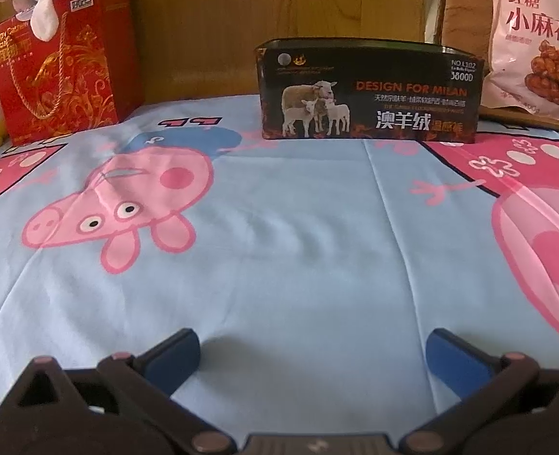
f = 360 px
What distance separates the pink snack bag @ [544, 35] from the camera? Roughly 30.6cm.
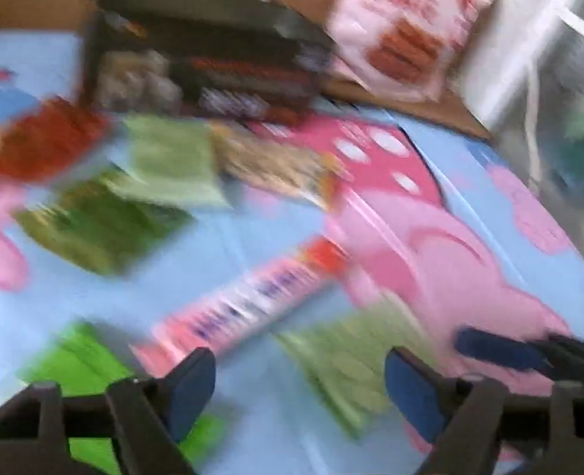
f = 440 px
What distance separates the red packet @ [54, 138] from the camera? Roughly 24.2cm.
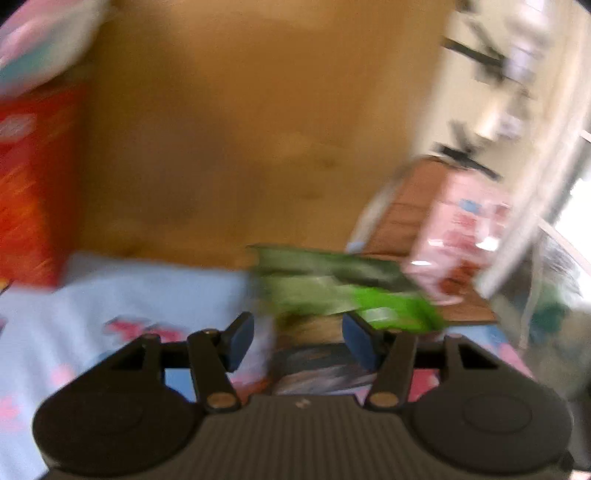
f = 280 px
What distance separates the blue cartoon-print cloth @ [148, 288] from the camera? Roughly 26.4cm.
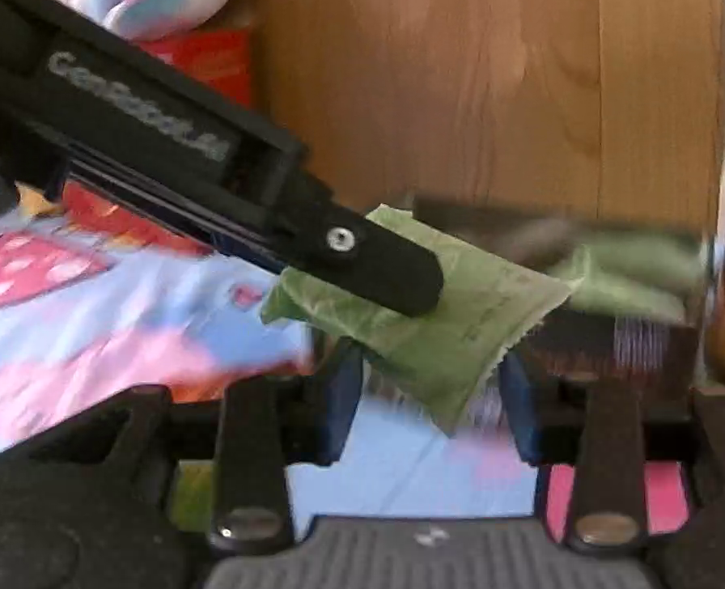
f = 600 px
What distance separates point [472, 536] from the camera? Roughly 5.8cm.
